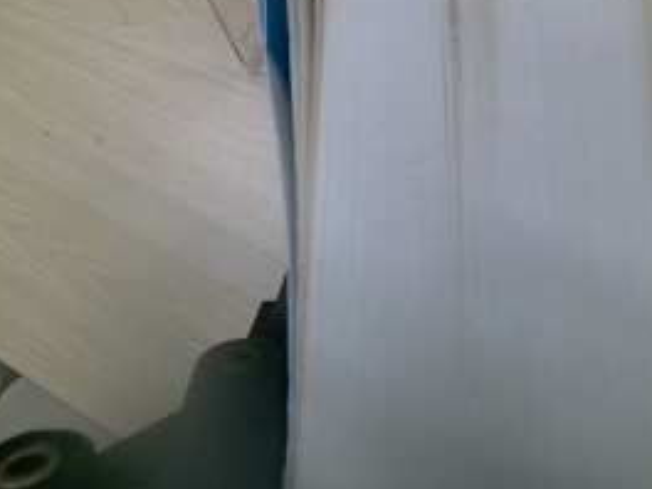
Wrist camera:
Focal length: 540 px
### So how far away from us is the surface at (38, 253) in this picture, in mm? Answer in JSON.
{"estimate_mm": 368}

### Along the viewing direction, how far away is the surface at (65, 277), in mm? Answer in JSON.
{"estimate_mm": 359}

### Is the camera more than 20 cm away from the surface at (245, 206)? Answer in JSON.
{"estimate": true}

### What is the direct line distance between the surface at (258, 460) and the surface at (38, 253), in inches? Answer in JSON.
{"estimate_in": 14.0}

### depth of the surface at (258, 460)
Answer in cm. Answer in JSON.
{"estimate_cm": 6.3}

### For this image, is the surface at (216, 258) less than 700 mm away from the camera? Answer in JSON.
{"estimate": true}

